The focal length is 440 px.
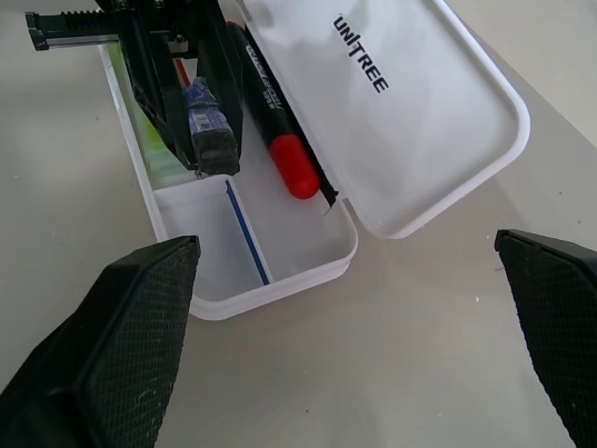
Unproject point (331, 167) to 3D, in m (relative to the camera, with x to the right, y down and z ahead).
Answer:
(0.018, -0.031, 0.238)

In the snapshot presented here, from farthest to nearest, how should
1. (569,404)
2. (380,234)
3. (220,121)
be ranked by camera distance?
(380,234), (220,121), (569,404)

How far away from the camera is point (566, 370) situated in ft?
0.243

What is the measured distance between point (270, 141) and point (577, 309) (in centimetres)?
19.6

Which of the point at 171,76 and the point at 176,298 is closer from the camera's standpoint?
the point at 176,298

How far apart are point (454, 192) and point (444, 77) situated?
5.2 centimetres

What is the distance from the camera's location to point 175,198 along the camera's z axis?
0.751ft

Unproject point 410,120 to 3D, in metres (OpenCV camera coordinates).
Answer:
(0.053, -0.049, 0.203)

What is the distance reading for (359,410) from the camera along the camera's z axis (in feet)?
0.622

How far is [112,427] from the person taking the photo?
62 mm

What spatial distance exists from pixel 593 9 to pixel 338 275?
39.1 cm

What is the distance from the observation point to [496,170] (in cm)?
17.4

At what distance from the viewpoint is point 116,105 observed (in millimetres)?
248

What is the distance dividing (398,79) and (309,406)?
154mm

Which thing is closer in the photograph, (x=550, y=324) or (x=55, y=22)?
(x=550, y=324)

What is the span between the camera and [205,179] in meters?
0.236

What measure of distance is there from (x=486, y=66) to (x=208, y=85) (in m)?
0.115

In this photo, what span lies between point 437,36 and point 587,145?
0.595ft

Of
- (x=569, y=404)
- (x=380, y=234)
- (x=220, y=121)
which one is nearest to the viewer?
(x=569, y=404)

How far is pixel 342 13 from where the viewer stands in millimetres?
231

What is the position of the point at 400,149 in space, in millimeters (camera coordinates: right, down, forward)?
(49, -36, 207)

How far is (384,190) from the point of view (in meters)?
0.212
